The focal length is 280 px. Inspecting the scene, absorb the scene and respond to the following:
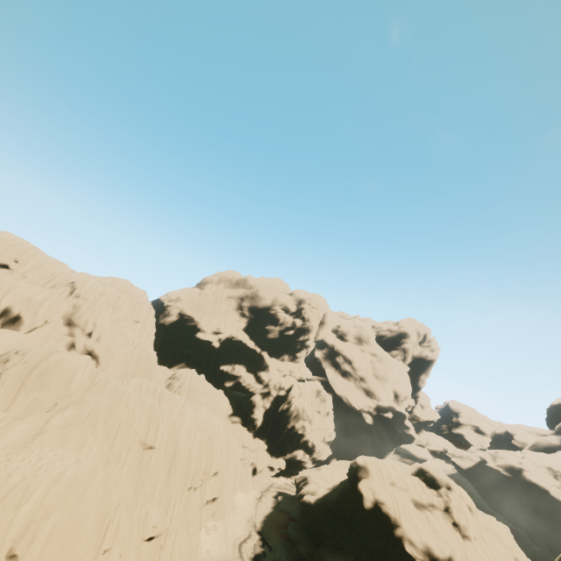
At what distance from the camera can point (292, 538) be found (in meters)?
32.1

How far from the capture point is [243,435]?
4919 centimetres

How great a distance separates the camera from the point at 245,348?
196 ft

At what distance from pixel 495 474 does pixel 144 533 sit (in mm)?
65282

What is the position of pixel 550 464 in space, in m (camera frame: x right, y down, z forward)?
(49.85, 33.96, 51.88)

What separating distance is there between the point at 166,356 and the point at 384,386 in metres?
53.6

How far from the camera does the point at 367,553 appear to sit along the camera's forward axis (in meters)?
29.2

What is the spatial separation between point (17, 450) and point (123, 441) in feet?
36.8

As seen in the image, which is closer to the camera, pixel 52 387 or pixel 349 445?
pixel 52 387

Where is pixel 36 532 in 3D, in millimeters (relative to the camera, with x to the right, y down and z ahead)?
(-9798, 10114, 11258)

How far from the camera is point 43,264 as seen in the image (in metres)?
42.7

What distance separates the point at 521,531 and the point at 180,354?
248 feet

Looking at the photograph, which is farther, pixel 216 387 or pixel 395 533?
pixel 216 387

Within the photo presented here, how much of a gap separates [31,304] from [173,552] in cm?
3041

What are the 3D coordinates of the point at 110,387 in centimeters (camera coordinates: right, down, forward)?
(-1600, 1004, 2645)

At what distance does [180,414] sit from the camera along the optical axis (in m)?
31.9

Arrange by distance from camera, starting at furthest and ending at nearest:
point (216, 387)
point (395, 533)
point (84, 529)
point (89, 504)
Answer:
point (216, 387) > point (395, 533) > point (89, 504) > point (84, 529)

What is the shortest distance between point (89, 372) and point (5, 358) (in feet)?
23.3

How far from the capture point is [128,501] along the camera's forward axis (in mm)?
19234

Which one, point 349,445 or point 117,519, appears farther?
point 349,445

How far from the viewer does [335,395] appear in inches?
2753

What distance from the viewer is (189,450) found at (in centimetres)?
2900

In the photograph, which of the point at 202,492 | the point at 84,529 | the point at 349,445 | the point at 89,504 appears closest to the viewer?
the point at 84,529
